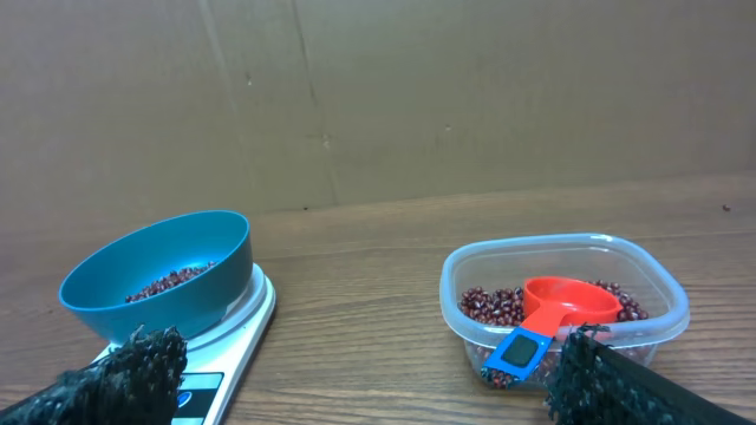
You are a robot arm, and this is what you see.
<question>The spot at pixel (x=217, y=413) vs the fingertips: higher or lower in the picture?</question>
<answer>In the picture, the spot at pixel (x=217, y=413) appears lower than the fingertips.</answer>
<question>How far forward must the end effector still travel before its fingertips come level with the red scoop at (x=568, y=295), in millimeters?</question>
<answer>Looks like 182 mm.</answer>
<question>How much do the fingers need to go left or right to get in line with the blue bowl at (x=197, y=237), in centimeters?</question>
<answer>Approximately 20.7 cm left.</answer>
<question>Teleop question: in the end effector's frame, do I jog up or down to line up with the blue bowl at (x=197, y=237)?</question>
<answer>You'd move down.</answer>
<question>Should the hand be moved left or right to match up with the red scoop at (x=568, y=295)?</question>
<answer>Right, that's it.</answer>
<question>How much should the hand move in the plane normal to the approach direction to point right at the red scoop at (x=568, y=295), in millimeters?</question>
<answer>It's 156 mm right and 119 mm down.</answer>
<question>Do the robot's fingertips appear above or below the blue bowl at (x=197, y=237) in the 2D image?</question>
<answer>In the 2D image, the robot's fingertips are below the blue bowl at (x=197, y=237).</answer>
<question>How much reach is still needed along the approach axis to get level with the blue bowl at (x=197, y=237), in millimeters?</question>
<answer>Around 316 mm forward.</answer>
